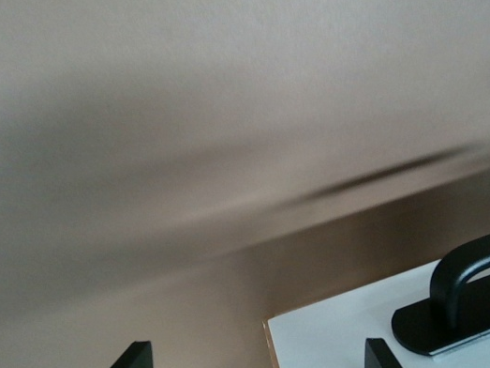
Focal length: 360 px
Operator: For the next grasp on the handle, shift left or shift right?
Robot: Hmm, right.
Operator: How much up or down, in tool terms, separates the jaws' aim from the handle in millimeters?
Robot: 34mm up in the wrist view.
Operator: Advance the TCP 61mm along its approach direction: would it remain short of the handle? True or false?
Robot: false
